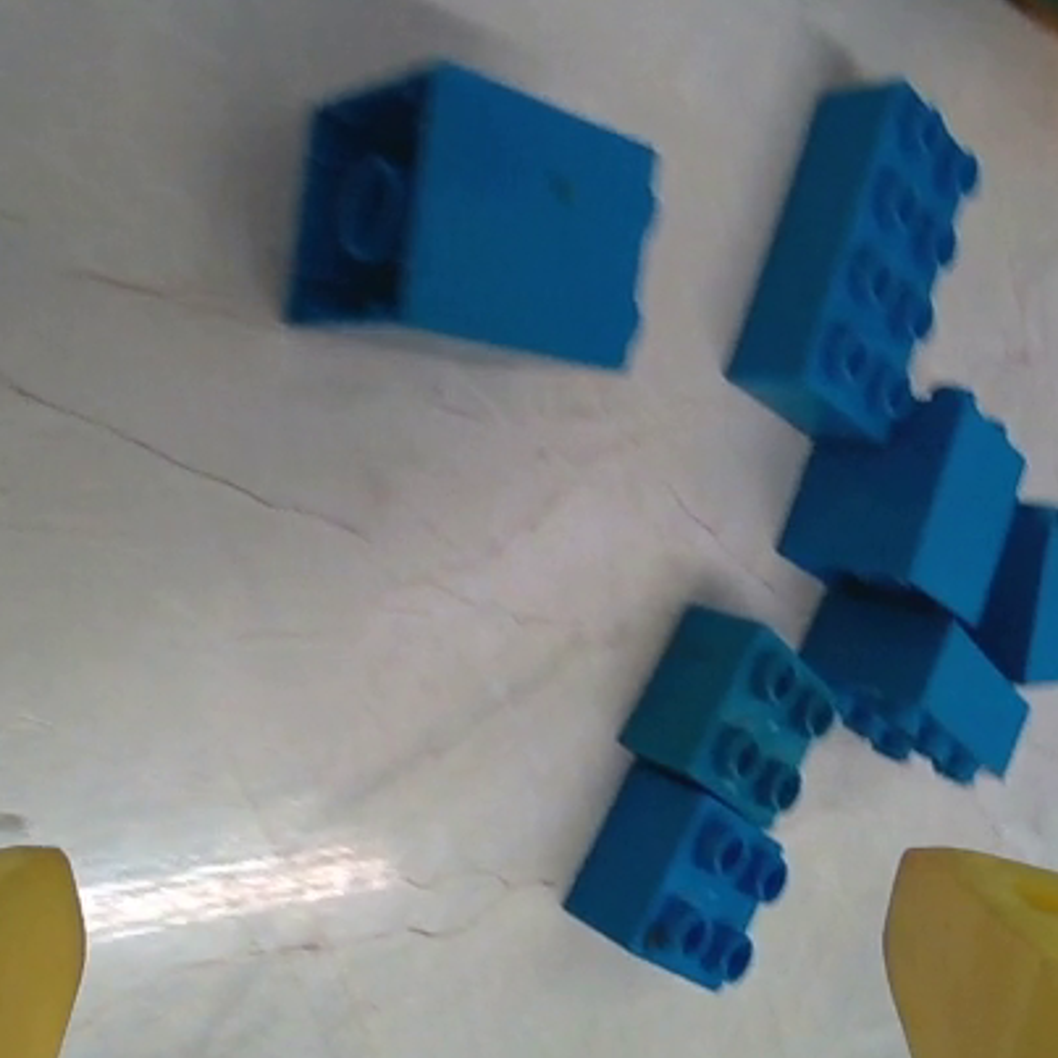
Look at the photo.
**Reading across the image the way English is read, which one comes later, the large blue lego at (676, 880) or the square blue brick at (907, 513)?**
The square blue brick

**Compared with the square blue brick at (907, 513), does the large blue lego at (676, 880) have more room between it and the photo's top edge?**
Yes

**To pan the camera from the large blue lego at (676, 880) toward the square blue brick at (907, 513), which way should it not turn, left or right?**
Left

